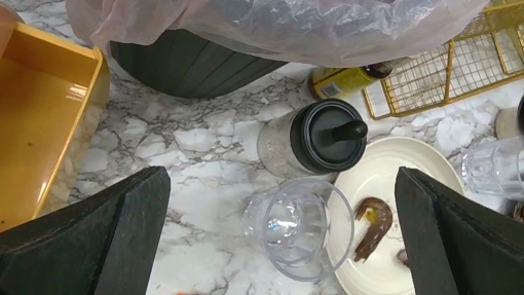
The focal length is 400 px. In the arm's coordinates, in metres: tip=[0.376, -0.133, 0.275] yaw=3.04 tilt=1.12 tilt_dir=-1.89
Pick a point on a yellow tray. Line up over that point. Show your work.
Yellow tray: at (32, 126)
Where the gripper would land: (178, 196)
Gap right in the image ≈ -0.108 m
Gap up in the image ≈ 0.039 m
Image right, in the arm's axes = (cos(yaw), sin(yaw)) = (cos(3.04), sin(3.04)) = (-0.995, 0.101)
Image up, in the arm's axes = (-sin(yaw), cos(yaw)) = (-0.101, -0.995)
Move = gap right × image right + gap up × image up = -0.108 × (-0.995, 0.101) + 0.039 × (-0.101, -0.995) = (0.104, -0.050) m
New position = tip + move = (0.376, -0.133) + (0.104, -0.050) = (0.480, -0.183) m
Distance to move = √(0.104² + (-0.050)²) = 0.115 m
Lined up before moving (within 0.02 m)? 0.115 ≥ 0.02, so no
